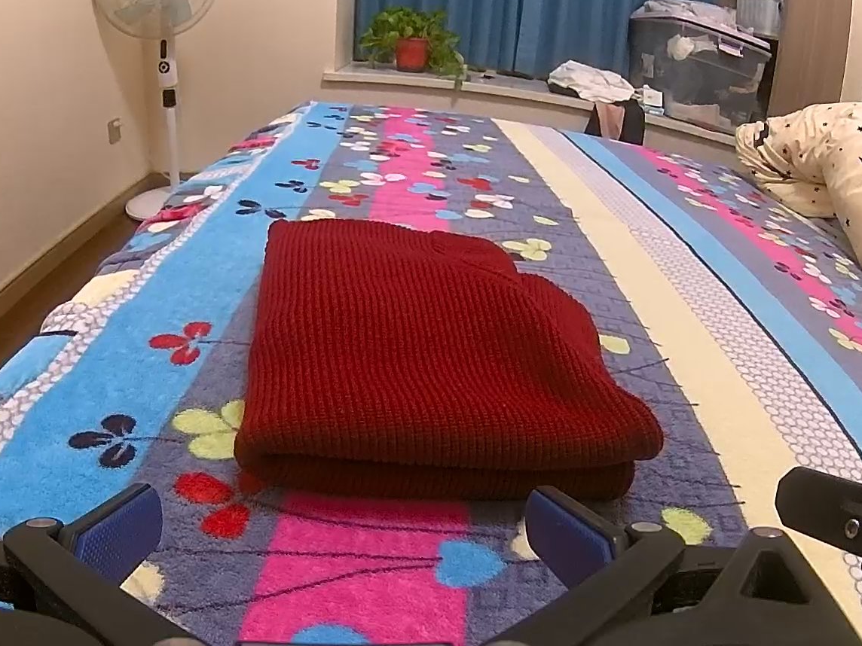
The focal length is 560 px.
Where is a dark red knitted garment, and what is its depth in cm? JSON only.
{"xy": [424, 354], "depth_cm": 35.2}
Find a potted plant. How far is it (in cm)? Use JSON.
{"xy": [414, 40], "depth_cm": 204.0}
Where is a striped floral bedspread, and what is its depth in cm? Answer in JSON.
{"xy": [687, 272], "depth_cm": 69.9}
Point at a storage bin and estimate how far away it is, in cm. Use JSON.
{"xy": [698, 62], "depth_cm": 176.9}
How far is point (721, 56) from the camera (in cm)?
170.6
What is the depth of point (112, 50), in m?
1.725
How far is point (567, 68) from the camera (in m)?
2.075
